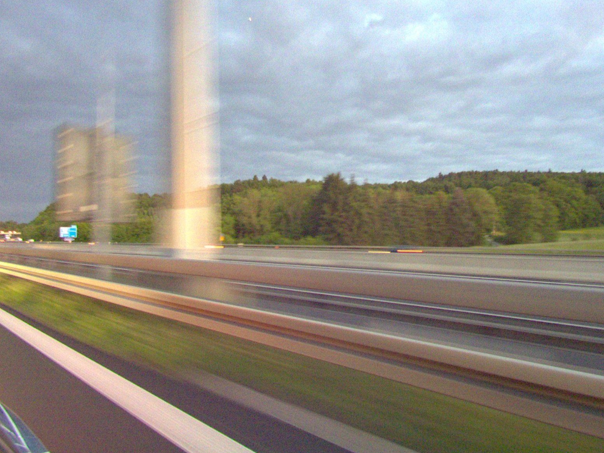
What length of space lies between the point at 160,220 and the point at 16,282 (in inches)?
258

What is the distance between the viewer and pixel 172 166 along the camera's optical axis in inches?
309

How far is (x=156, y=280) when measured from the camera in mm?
11665

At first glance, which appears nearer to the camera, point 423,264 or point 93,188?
point 93,188

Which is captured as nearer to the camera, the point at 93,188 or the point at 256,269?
the point at 256,269

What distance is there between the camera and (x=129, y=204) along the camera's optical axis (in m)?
11.6

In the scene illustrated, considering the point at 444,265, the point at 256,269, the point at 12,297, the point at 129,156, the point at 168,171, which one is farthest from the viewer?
the point at 444,265

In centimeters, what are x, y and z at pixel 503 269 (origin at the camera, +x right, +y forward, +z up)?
(885, 1666, -186)

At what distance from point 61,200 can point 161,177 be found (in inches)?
162

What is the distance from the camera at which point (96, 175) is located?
10.7 m

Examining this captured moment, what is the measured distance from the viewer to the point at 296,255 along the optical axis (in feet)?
83.8

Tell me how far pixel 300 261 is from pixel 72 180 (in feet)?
53.1

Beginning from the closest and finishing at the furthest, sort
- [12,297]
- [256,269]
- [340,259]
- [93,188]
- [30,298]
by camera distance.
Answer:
[256,269] → [30,298] → [12,297] → [93,188] → [340,259]

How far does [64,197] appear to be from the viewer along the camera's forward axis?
10298 millimetres

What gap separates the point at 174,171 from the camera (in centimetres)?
779

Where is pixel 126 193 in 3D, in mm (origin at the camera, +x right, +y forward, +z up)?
(-5074, 11484, 921)

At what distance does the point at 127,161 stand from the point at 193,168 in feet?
16.2

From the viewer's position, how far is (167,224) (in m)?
7.92

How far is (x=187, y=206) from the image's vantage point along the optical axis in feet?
24.5

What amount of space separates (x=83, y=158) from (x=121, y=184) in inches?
46.0

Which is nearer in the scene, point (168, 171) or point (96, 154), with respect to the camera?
point (168, 171)

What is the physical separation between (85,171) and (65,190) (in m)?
0.72

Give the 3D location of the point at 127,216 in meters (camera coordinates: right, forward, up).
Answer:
(-5.06, 11.46, 0.27)
